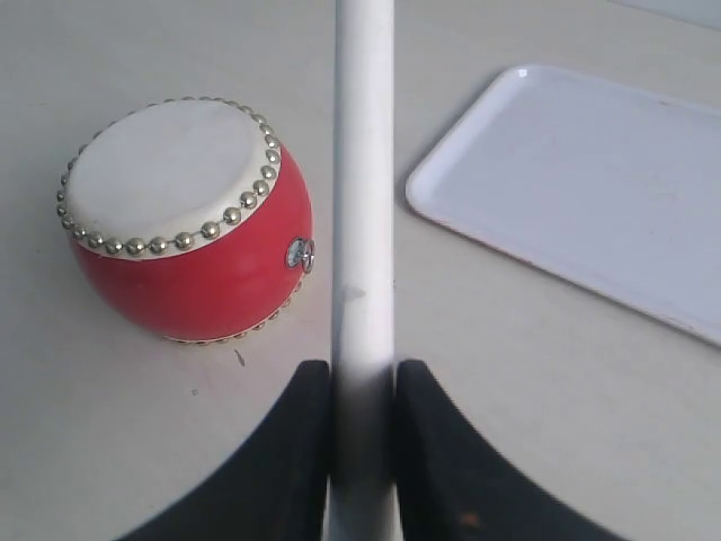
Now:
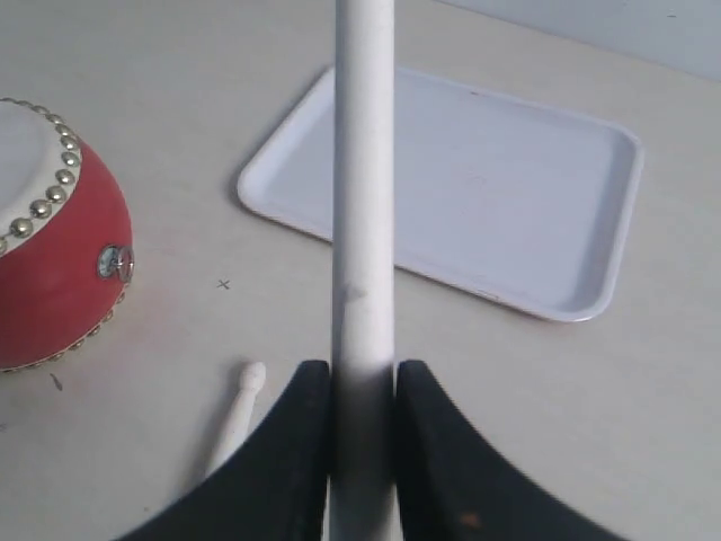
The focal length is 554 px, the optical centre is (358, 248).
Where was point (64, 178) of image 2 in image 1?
[268, 173]
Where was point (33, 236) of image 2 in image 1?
[240, 224]
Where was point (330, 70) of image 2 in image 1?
[505, 74]
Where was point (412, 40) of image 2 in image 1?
[596, 42]
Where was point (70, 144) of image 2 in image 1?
[272, 143]
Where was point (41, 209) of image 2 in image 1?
[248, 200]
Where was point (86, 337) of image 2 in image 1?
[267, 320]
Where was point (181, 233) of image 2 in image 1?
hidden
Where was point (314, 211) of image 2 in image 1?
[484, 218]
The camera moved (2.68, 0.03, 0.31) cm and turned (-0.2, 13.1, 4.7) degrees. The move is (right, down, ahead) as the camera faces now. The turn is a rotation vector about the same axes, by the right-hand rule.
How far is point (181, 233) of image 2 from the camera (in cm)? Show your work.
In image 1: hidden, so can't triangulate
Depth ≈ 39.3 cm
